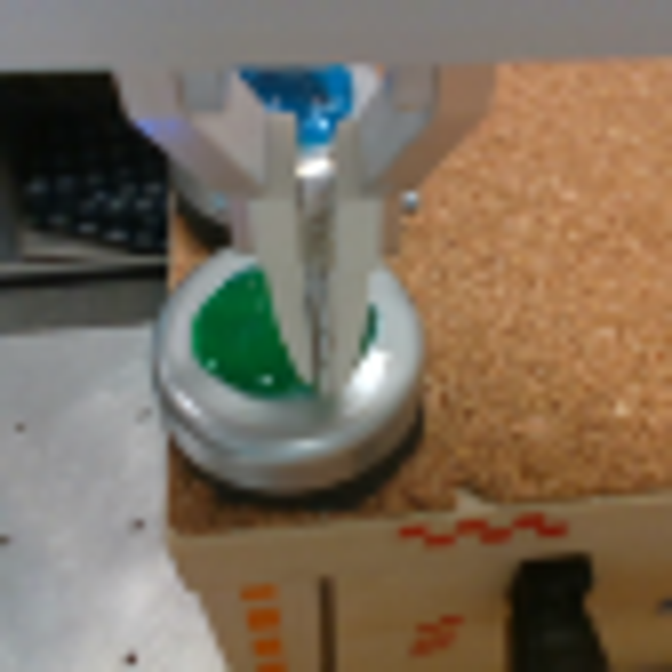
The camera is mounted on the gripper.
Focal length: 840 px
From the viewpoint of this shot, is the spot at pixel (28, 236) under 100 centimetres away?
=> no
For the spot at pixel (260, 652) and the spot at pixel (212, 500), whose distance to the camera is larger?
=> spot at pixel (260, 652)
What distance is the spot at pixel (156, 204) from the camera at? [cm]
=> 189.5
Find the distance between the spot at pixel (212, 500) and the spot at pixel (156, 204). [cm]
=> 175.5
How far apart are the spot at pixel (636, 500) and the spot at pixel (260, 652) in real space, point to point? [cm]
=> 15.3
Need depth of the spot at pixel (196, 580) from the camera. [cm]
=> 24.0
